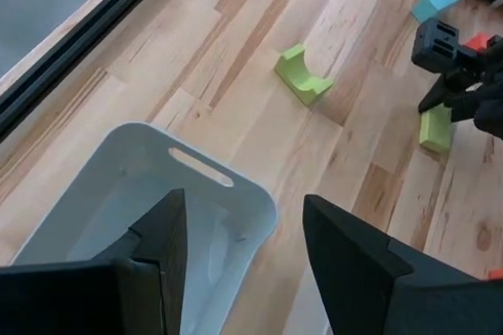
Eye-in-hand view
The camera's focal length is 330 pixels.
* **width of the small green block seen at 436,118 in scene:** 3.7 centimetres.
* **object length the small green block seen at 436,118:** 5.6 centimetres.
* **true distance the lime green block seen at 306,84 to the small green block seen at 436,118:** 17.0 centimetres.
